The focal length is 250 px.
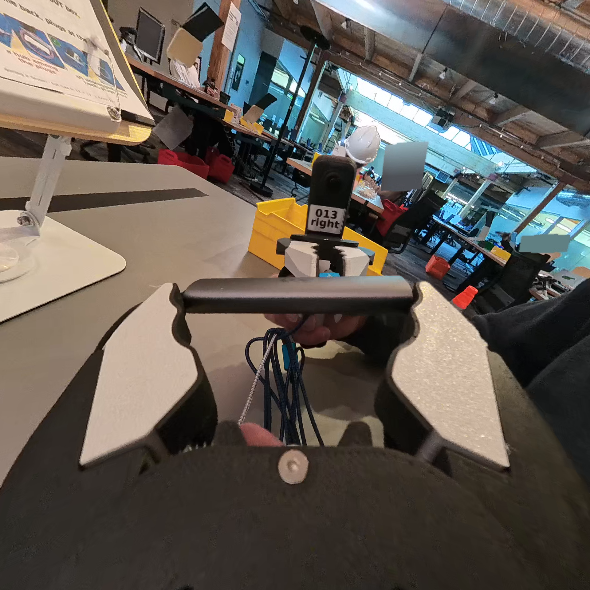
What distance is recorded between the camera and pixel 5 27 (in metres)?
0.189

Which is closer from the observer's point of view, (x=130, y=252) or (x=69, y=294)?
(x=69, y=294)

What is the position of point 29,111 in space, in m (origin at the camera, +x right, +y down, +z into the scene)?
(-0.203, -0.140, 0.189)

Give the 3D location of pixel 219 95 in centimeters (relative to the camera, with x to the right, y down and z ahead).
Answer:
(-76.0, -201.6, 250.4)

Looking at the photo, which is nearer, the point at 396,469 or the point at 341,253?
the point at 396,469

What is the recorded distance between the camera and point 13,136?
1.967m

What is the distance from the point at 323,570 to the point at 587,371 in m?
0.350

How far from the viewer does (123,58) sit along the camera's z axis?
0.285m

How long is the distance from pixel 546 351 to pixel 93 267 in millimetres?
582

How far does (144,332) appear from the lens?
3.43 inches

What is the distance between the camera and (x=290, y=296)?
4.63 inches

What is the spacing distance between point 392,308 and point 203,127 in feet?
11.539

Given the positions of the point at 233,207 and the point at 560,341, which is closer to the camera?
the point at 560,341

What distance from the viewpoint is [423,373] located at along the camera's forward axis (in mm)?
72

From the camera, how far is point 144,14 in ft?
7.524

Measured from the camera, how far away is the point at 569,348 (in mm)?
296

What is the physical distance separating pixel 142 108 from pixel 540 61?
15.252 ft
